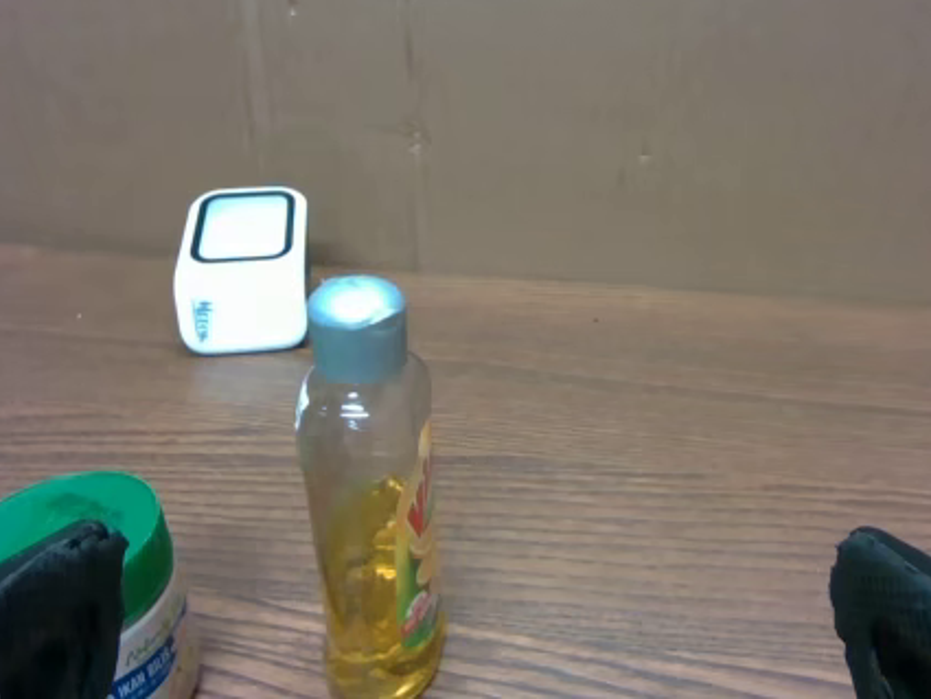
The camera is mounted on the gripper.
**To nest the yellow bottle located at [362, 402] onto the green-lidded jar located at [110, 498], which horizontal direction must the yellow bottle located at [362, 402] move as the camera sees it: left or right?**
Left

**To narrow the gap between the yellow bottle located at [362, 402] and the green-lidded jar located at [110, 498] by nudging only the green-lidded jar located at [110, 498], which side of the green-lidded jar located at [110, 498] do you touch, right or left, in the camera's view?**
Left

